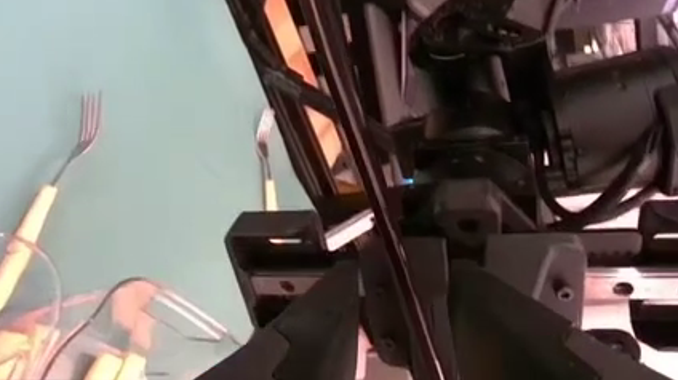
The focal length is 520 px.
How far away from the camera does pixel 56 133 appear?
1.321 ft

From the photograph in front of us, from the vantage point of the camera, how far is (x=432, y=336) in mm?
156

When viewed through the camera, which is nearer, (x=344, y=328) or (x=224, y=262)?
(x=344, y=328)

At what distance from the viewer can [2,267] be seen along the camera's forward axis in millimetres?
350

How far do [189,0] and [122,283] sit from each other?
0.310m

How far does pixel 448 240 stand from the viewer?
18.8 centimetres

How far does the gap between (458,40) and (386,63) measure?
72.2 cm

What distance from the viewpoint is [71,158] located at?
1.350ft

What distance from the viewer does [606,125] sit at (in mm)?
229

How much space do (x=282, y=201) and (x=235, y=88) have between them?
15.7 centimetres

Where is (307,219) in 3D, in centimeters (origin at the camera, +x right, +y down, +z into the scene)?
(-1.2, 1.1, 19.5)

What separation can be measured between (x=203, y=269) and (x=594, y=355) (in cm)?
50.3

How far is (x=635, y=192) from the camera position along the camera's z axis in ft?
0.773

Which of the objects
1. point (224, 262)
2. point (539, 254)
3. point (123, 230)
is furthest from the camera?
point (224, 262)

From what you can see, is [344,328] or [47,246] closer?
[344,328]

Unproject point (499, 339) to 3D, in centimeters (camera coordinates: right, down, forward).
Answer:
(2.4, 2.2, 7.5)

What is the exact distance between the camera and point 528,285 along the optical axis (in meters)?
0.155

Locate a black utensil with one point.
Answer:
(374, 217)
